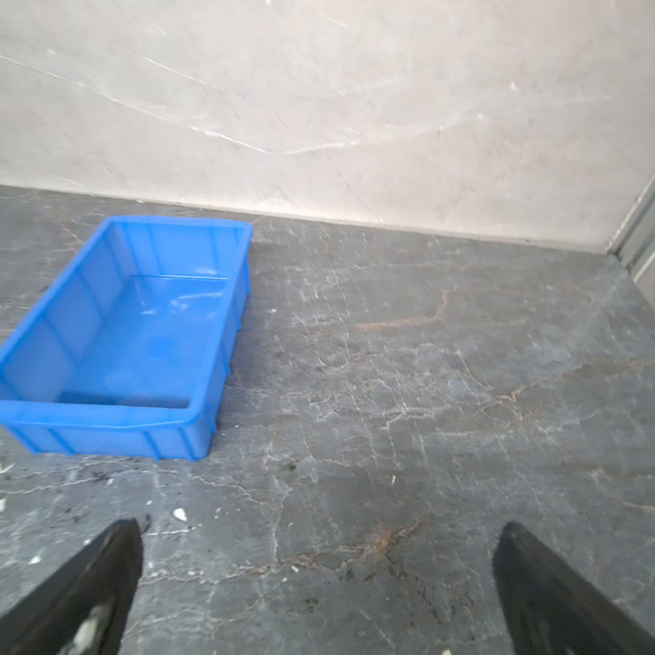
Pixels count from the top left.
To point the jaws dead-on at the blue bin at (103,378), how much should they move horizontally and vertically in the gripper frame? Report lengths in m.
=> Left: 0.165 m and down: 0.073 m.
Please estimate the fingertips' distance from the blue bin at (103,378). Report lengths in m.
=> 0.251 m.
